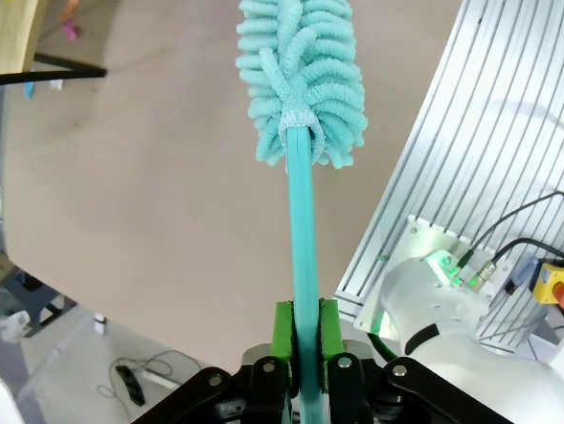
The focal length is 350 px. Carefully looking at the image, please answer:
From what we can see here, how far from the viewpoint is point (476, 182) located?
1.726 feet

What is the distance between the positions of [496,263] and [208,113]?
1.797 feet

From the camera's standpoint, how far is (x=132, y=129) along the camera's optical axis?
1.398 feet

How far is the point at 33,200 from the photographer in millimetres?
487

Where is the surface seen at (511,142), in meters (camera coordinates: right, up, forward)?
(0.390, 0.121, 0.494)

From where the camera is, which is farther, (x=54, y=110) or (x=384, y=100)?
(x=54, y=110)

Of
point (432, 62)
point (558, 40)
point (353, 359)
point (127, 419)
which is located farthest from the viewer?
point (127, 419)

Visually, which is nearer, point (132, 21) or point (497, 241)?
point (132, 21)

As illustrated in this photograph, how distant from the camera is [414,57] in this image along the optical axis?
355mm

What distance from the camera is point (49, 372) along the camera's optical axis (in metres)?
2.084

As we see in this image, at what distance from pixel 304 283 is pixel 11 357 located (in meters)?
3.204

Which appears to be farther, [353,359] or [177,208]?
[177,208]

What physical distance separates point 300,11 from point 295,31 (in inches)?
0.43

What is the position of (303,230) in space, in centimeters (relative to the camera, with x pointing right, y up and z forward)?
(0.8, -0.7, 13.5)

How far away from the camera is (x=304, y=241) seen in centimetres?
13.4

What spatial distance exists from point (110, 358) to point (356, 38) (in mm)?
2196

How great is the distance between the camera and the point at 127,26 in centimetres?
37.9

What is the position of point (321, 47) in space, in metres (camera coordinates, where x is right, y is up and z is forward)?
(0.017, 0.072, 0.140)

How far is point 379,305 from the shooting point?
2.037 feet

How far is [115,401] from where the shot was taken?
203.8cm

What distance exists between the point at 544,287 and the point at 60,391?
3117 mm

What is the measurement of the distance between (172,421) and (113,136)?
17.23 inches

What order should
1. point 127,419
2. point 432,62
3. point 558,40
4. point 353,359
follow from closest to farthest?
point 353,359
point 432,62
point 558,40
point 127,419
